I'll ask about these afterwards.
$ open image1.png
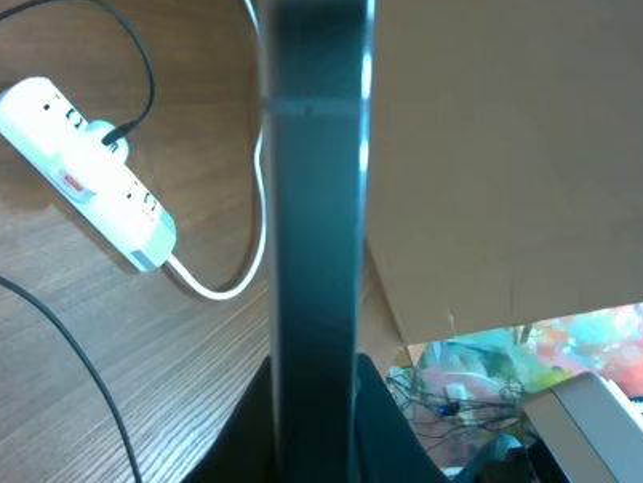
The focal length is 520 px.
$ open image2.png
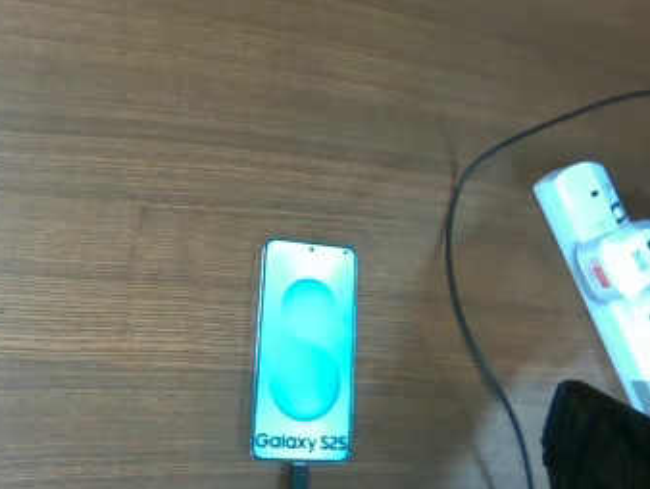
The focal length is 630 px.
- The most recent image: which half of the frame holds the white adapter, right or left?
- Right
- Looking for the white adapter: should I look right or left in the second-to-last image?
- Left
